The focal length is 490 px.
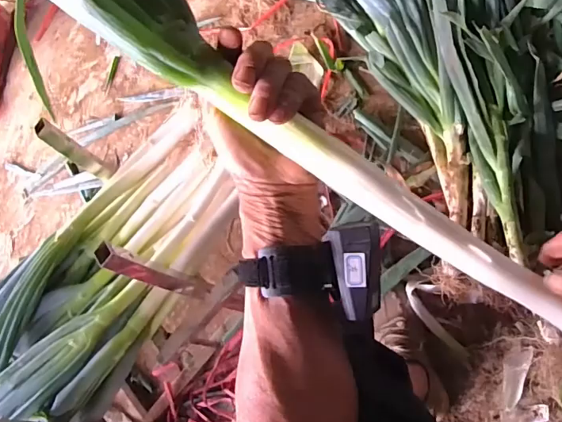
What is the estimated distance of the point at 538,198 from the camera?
740 millimetres

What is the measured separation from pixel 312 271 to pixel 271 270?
32mm

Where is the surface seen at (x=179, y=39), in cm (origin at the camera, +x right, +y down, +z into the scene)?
(-8.0, -11.8, 33.6)

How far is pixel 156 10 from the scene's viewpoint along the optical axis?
1.124 ft

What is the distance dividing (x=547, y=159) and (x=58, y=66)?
59.85 inches

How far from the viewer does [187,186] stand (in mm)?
801

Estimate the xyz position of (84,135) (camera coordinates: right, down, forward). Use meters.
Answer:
(-0.572, -0.181, 1.301)

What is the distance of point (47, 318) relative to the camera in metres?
0.775

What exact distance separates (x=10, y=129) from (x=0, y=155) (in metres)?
0.110

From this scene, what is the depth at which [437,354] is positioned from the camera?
2.512 ft

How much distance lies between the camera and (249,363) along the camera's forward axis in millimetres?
350

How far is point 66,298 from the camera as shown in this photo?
2.604 feet

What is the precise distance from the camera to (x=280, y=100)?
1.059 feet

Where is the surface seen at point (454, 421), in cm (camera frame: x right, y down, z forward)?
(27.0, 37.8, 75.8)

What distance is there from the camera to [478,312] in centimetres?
81.7
